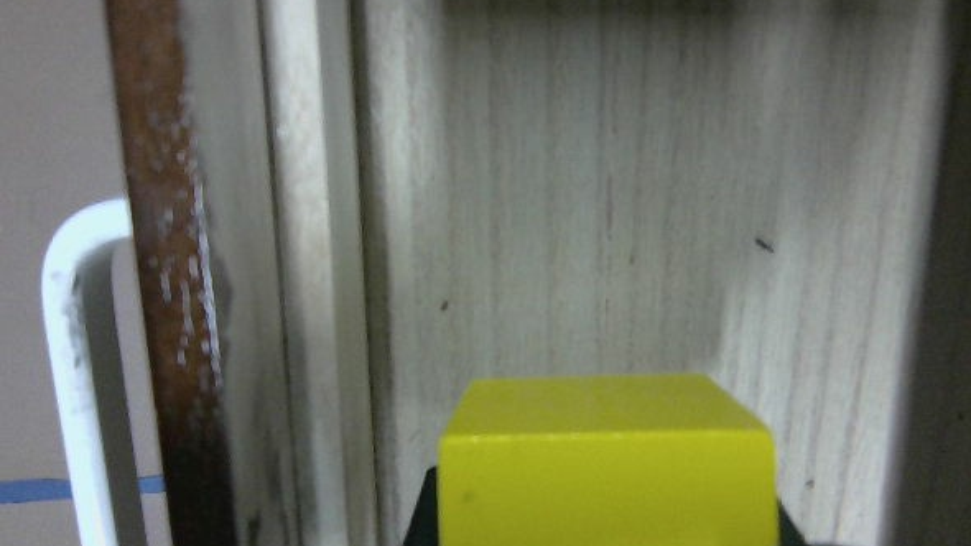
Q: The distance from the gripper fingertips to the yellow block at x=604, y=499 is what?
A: 0.047 metres
